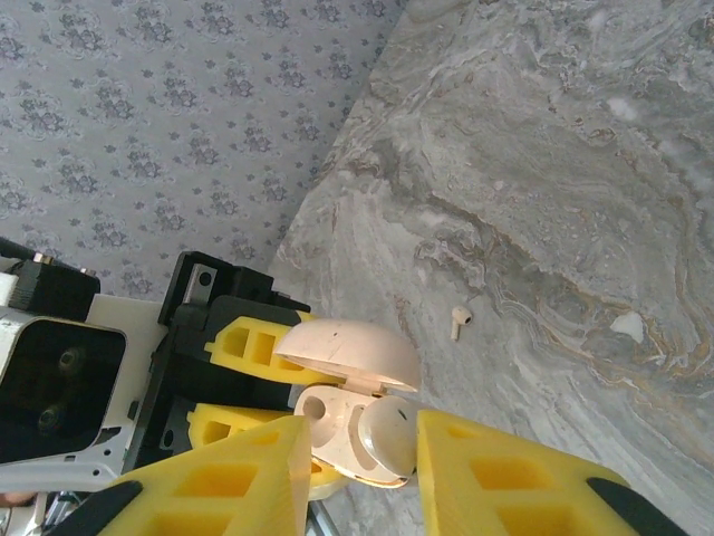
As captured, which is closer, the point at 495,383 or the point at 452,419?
the point at 452,419

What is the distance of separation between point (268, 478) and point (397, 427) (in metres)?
0.047

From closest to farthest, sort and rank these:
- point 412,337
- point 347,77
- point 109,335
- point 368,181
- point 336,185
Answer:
point 109,335 < point 412,337 < point 368,181 < point 336,185 < point 347,77

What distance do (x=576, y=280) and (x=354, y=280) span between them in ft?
0.878

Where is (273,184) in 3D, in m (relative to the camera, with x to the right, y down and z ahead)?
(-0.141, -0.137, 0.723)

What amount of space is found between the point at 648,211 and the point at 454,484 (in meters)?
0.317

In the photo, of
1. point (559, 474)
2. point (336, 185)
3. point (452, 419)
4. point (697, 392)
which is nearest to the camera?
point (559, 474)

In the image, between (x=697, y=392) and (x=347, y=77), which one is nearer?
(x=697, y=392)

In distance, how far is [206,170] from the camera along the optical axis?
0.665 metres

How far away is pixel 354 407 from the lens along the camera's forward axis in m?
0.116

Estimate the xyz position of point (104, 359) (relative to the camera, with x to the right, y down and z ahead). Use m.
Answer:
(-0.094, 0.034, 0.160)

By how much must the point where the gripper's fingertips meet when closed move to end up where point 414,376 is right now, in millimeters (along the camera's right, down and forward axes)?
(14, -6, 24)

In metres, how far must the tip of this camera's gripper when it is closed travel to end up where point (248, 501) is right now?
0.038

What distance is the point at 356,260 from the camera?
0.547m

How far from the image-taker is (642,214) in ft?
1.009

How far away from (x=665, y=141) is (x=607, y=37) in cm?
13.1

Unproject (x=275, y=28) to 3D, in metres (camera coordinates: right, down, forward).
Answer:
(-0.125, -0.356, 0.645)

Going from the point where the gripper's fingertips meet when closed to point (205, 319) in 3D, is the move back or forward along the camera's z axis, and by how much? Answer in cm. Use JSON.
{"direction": "forward", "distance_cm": 7.5}

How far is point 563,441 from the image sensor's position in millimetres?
294

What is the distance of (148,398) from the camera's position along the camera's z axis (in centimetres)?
17.3

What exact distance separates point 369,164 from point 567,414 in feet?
1.338

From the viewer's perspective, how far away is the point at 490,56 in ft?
1.611

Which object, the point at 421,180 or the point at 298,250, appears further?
the point at 298,250

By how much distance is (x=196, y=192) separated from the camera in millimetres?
669

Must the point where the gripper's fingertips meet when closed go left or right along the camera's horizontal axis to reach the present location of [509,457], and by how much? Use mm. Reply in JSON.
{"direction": "right", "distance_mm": 24}

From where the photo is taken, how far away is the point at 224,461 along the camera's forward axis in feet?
0.233

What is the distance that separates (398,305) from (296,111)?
1.327ft
